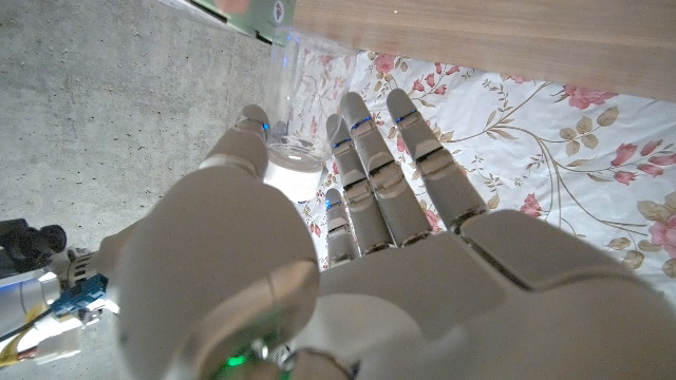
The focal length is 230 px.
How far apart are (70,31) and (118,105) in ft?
0.483

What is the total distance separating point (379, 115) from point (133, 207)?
0.768 metres

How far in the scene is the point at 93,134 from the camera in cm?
59.1

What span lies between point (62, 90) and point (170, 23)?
0.908ft

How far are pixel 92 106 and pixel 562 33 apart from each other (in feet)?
2.872

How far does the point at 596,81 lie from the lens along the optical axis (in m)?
0.307

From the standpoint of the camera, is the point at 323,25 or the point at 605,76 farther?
the point at 323,25

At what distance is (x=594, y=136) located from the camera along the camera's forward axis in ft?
1.127

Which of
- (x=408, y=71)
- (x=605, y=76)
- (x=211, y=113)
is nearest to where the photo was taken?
(x=605, y=76)

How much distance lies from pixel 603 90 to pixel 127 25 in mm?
917

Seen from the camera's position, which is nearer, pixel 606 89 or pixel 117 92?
pixel 606 89

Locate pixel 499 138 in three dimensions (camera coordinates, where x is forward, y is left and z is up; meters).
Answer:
(0.424, -0.299, 0.095)

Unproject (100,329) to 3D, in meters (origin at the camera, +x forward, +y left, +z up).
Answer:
(0.814, 0.805, -0.426)

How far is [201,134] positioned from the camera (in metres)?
0.756

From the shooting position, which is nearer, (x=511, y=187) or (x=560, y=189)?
(x=560, y=189)

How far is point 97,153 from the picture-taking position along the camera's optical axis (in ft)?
2.001

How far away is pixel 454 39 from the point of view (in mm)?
331

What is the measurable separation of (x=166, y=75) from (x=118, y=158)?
0.247 metres

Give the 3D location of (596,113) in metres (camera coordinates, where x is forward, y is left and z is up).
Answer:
(0.340, -0.380, 0.110)

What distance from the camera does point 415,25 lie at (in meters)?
0.329

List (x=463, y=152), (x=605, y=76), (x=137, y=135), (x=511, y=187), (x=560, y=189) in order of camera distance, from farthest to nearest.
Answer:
(x=137, y=135) → (x=463, y=152) → (x=511, y=187) → (x=560, y=189) → (x=605, y=76)

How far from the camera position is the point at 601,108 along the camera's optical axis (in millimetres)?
336

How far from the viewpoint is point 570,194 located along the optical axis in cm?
36.7
